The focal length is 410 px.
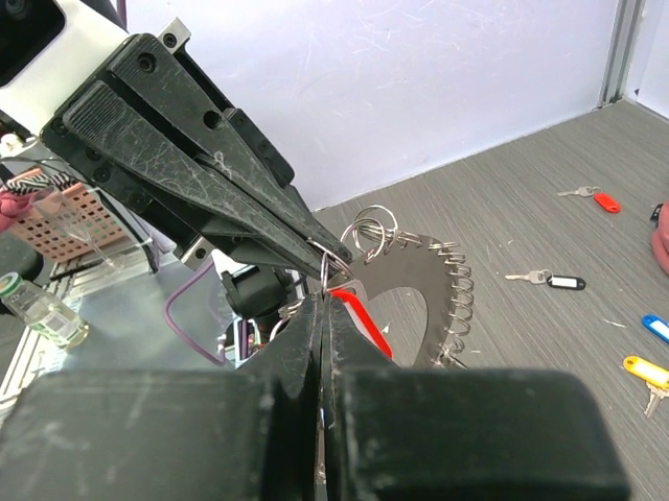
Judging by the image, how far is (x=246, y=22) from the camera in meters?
0.64

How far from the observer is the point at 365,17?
0.67 metres

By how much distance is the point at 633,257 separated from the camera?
0.57m

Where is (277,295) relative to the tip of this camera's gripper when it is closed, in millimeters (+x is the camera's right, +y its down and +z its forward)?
(-68, 38, 412)

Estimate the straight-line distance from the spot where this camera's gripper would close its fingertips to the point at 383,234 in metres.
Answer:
0.05

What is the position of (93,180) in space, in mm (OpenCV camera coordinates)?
(-100, -32, 173)

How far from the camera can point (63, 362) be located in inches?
29.36

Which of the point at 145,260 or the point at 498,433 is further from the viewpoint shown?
the point at 145,260

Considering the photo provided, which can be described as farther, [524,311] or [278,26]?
[278,26]

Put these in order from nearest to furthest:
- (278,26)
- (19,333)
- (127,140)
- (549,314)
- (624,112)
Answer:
(127,140), (549,314), (278,26), (624,112), (19,333)

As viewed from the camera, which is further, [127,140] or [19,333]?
[19,333]

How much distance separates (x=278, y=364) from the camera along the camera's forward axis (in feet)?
0.28

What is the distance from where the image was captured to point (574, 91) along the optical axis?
83.3 centimetres

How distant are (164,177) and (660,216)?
0.65 metres

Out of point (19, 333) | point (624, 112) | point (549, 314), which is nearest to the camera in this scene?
point (549, 314)

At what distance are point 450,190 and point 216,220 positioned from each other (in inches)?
25.50

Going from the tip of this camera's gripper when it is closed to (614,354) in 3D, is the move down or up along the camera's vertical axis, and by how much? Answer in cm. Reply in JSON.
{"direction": "down", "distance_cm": 10.2}

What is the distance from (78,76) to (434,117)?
0.75 m

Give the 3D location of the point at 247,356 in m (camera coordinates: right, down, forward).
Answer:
(-0.128, 0.159, 0.643)

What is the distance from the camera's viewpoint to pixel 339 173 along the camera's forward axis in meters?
0.86

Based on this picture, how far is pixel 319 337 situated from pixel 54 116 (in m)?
0.14

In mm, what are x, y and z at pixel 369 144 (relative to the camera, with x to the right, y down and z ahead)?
(82, -223, 827)

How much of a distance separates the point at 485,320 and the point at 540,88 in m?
0.54

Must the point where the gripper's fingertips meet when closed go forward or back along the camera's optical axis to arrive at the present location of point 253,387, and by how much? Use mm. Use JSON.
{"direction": "back", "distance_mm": 112}

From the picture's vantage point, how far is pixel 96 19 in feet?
0.54

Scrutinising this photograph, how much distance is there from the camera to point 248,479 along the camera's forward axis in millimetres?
35

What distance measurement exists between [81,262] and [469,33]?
3.128 ft
